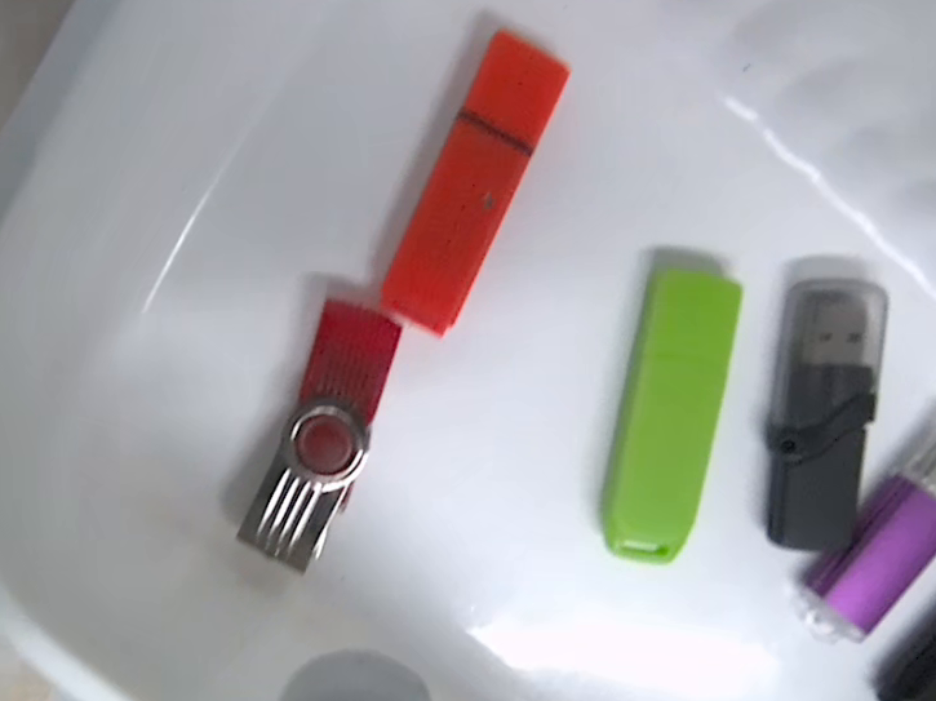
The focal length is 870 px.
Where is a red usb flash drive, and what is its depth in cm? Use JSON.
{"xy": [517, 88], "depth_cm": 17.4}
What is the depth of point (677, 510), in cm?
18.9
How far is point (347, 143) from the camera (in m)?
0.18
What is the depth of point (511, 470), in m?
0.20
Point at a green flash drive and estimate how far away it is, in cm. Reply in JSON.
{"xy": [688, 309], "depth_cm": 18.4}
